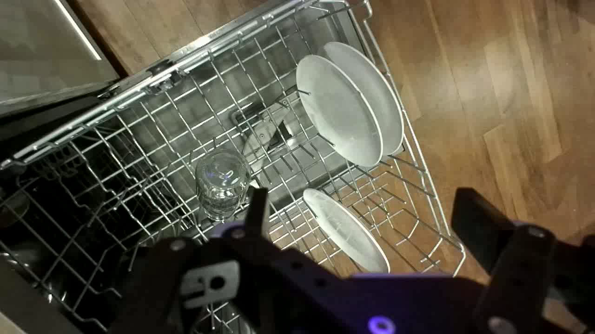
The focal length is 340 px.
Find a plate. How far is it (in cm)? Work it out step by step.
Pixel: (340, 112)
Edges: (301, 60), (377, 163)
Apparent size = √((377 - 301)² + (163 - 60)²) = 128 px
True size ≈ 19.8 cm
Depth = focal length × true size / apparent size = 340 × 19.8 / 128 = 52.6 cm
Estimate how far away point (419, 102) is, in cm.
131.0
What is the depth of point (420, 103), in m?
1.311
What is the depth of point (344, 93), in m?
0.495
